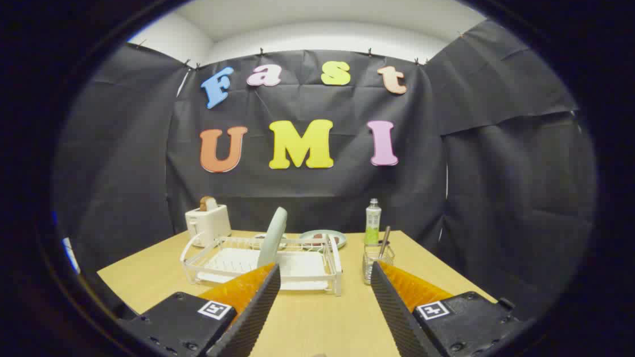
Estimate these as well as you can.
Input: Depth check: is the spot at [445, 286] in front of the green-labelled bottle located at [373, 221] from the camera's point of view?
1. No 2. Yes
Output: 2.
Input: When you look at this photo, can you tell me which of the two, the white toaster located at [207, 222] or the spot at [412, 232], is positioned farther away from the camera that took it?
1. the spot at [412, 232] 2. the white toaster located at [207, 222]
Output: 1.
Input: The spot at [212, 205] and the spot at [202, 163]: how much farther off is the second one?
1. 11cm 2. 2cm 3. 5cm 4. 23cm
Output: 4.
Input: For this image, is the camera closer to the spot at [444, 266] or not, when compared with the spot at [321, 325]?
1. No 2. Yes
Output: 1.
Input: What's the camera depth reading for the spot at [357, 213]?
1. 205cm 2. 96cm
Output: 2.
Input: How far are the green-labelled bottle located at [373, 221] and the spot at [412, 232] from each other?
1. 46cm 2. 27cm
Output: 1.
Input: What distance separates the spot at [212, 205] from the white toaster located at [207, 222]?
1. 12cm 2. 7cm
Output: 1.
